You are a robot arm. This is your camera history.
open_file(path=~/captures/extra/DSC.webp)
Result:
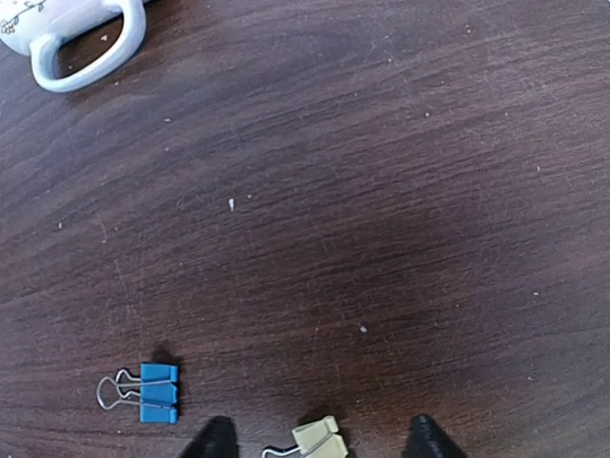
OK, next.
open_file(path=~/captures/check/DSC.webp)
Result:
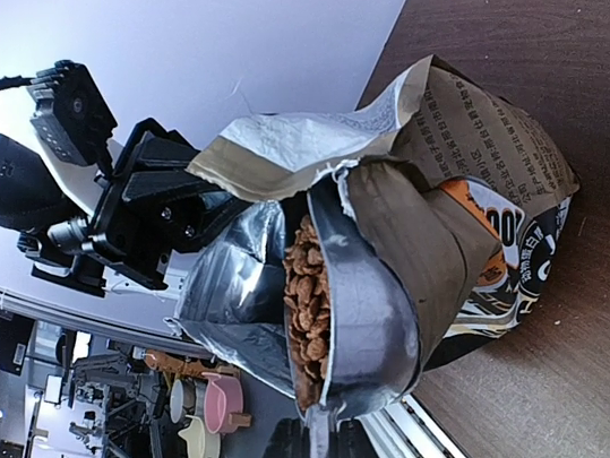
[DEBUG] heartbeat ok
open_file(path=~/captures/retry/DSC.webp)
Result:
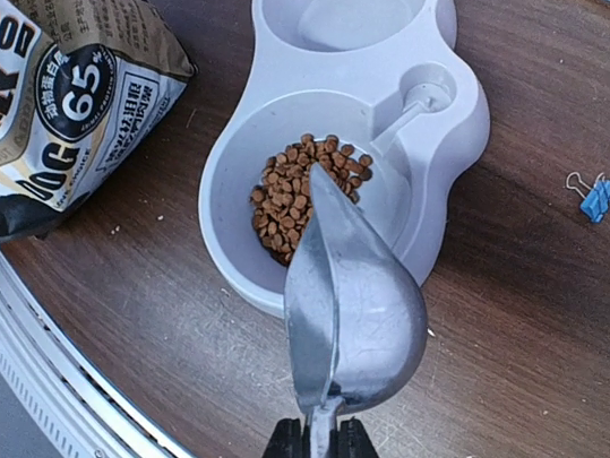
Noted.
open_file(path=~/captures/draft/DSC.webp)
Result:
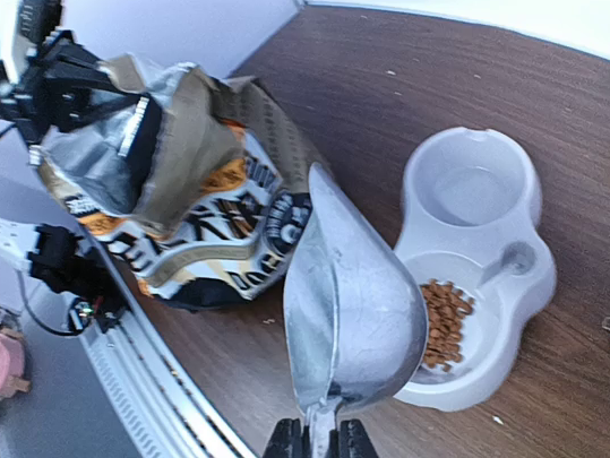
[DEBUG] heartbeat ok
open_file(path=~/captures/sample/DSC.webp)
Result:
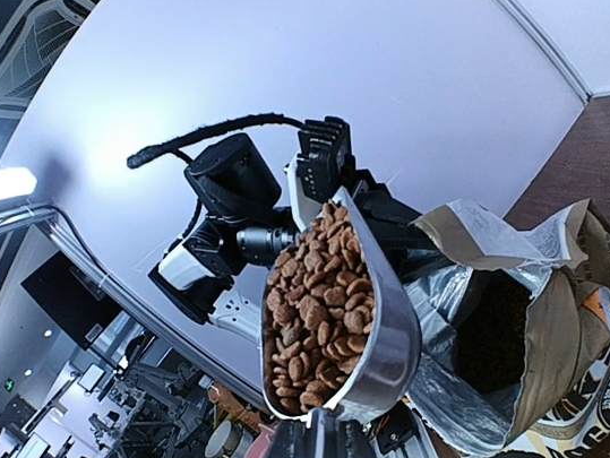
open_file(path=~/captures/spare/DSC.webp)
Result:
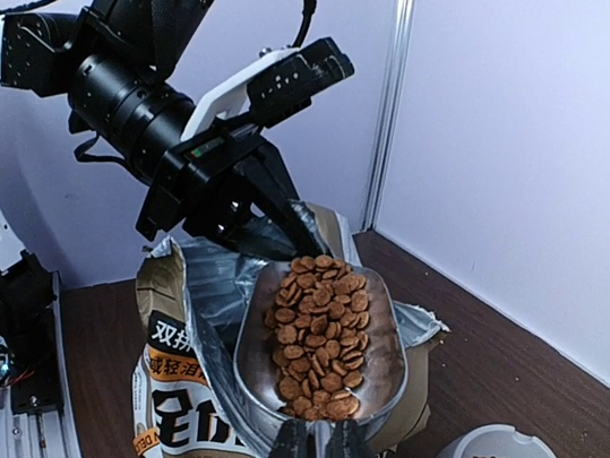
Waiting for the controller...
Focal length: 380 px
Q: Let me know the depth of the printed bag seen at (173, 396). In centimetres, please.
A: about 20.1 cm
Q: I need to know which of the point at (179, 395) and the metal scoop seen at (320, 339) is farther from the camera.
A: the point at (179, 395)
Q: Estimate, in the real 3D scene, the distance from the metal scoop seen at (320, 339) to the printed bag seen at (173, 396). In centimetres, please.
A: about 11.4 cm
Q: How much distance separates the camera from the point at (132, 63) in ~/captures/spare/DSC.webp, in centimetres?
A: about 21.2 cm
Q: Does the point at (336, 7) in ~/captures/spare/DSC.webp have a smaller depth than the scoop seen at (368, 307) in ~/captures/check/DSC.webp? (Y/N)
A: N
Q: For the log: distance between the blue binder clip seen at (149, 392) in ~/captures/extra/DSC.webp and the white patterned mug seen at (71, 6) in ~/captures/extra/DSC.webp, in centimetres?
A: about 21.9 cm
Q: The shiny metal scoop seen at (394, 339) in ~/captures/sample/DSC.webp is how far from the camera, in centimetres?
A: about 9.8 cm
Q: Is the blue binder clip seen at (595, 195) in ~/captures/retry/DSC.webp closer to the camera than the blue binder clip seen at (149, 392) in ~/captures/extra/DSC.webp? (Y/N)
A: N
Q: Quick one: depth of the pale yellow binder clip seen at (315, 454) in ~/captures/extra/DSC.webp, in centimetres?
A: about 12.8 cm
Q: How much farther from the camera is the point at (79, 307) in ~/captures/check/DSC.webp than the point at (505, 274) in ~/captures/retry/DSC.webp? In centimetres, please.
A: 46.7 cm
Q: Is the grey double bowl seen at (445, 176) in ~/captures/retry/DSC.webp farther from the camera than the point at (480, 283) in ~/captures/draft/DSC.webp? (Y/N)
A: N
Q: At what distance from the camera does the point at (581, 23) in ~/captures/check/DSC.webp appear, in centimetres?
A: about 31.0 cm
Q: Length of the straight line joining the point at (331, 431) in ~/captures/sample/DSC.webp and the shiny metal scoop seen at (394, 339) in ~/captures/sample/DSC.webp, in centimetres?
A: about 3.0 cm
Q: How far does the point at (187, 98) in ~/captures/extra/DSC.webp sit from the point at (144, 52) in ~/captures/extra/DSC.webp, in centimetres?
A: about 5.8 cm
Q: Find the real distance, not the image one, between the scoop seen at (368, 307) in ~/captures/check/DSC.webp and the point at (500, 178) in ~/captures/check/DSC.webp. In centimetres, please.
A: about 14.4 cm
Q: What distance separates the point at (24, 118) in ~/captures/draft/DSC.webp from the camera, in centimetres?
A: about 23.5 cm
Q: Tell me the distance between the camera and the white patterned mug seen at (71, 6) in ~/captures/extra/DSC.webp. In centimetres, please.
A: about 17.5 cm
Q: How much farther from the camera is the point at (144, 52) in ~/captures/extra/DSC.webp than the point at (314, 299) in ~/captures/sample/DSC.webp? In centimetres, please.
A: 7.7 cm
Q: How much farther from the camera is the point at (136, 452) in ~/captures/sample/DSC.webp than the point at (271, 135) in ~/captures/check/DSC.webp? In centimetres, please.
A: 312.7 cm
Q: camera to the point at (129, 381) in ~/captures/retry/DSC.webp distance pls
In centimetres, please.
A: about 29.1 cm
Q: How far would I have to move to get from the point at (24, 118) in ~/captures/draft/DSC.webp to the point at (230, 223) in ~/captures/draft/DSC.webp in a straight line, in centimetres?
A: about 18.9 cm
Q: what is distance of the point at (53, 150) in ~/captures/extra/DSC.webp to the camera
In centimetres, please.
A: about 20.1 cm
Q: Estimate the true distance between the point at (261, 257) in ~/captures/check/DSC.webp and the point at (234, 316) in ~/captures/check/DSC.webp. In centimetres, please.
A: about 3.8 cm
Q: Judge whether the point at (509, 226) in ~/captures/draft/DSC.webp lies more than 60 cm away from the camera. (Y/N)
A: N
